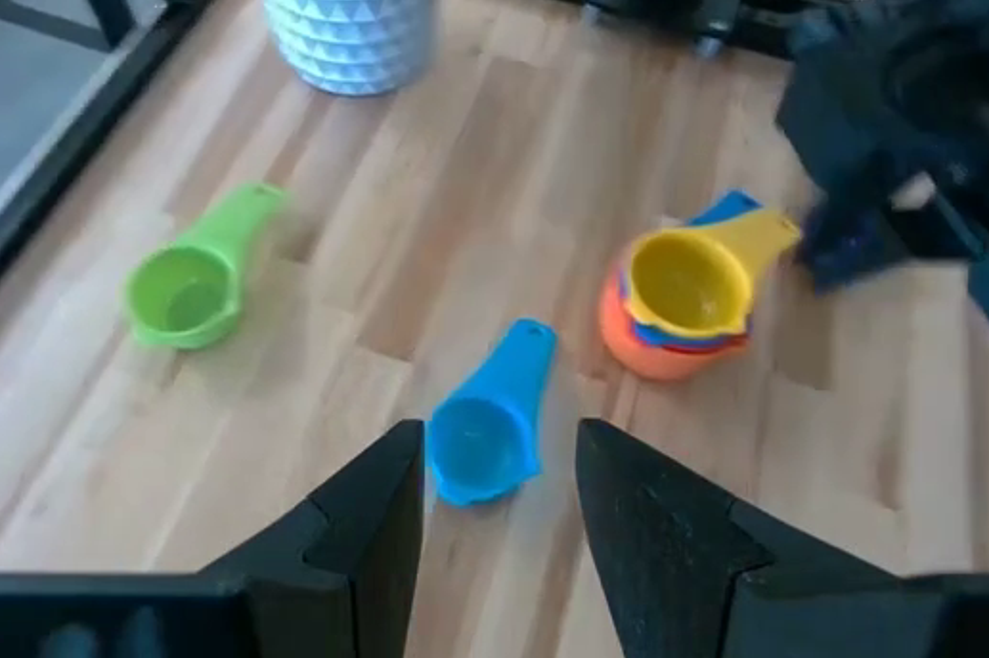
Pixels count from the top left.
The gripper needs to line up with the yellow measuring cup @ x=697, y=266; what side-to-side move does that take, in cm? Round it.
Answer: It comes to 14 cm to the right.
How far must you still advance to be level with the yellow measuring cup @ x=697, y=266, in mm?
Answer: 285 mm ahead.
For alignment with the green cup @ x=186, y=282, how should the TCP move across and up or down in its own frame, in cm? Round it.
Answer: Shift 19 cm to the left and 5 cm down.
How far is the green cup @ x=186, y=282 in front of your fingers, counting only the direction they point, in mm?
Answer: 298 mm along the approach axis.
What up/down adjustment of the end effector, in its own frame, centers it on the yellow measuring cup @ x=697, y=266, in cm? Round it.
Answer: You'd move 3 cm down.
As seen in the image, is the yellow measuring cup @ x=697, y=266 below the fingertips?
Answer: No.
